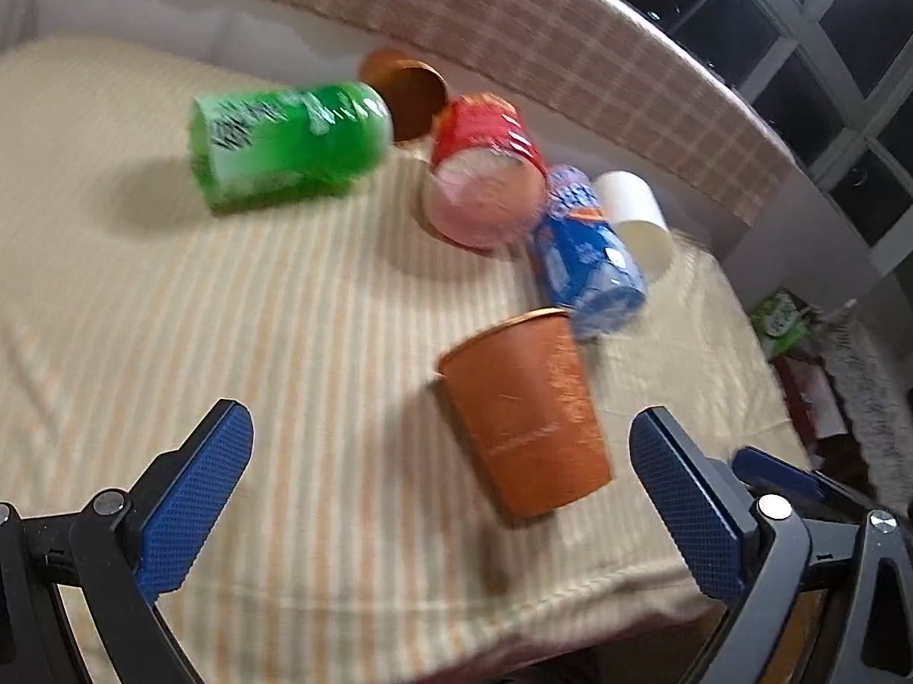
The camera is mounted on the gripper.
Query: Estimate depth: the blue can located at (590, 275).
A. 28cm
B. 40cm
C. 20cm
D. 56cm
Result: A.
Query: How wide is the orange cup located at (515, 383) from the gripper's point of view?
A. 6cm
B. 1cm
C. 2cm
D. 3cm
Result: A.
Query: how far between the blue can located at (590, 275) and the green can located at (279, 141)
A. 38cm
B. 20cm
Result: B.
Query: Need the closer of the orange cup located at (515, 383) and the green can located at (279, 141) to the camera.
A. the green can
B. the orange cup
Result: B.
